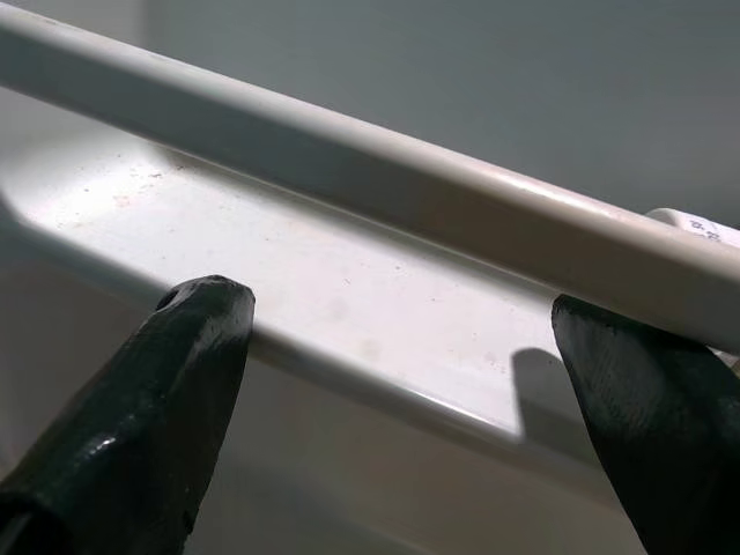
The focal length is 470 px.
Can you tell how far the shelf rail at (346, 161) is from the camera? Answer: About 65 mm.
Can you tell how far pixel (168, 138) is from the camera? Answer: About 73 mm.
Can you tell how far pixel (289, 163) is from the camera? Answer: About 69 mm.
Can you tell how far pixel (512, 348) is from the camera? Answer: About 117 mm.
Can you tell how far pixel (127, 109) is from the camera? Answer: About 73 mm.
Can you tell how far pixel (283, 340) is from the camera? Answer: About 104 mm.
